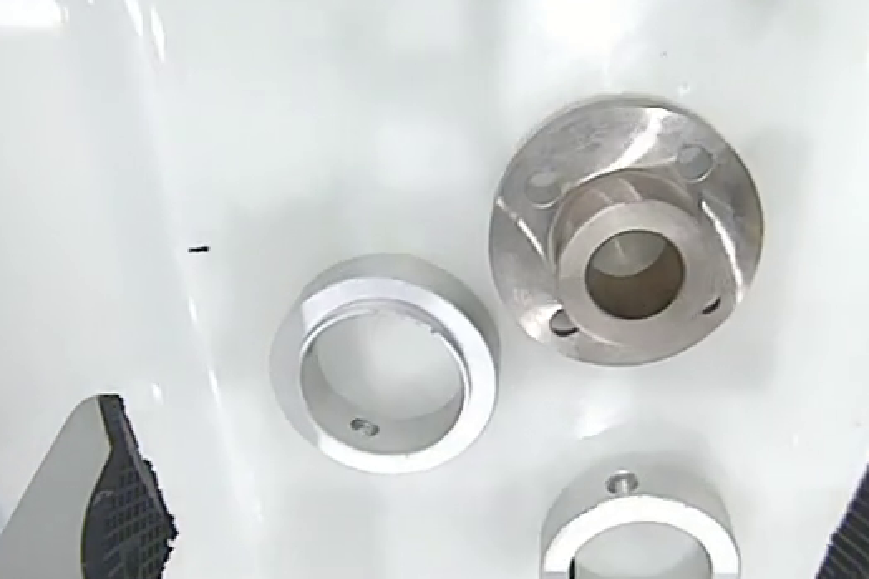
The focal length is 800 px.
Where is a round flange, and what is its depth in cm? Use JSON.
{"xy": [624, 226], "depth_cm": 14.8}
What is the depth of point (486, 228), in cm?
17.2
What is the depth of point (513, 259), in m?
0.172
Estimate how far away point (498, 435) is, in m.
0.197
